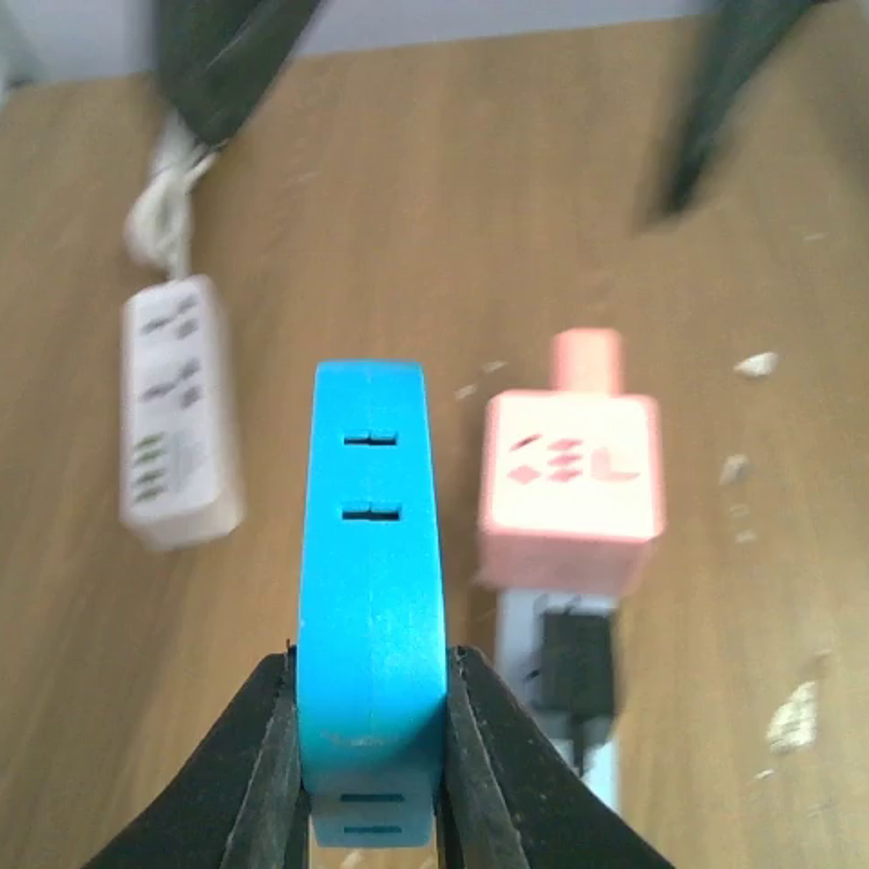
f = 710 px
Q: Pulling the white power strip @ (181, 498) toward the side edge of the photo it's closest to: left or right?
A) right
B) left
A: B) left
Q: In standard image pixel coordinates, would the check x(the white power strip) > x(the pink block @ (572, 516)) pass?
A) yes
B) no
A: B) no
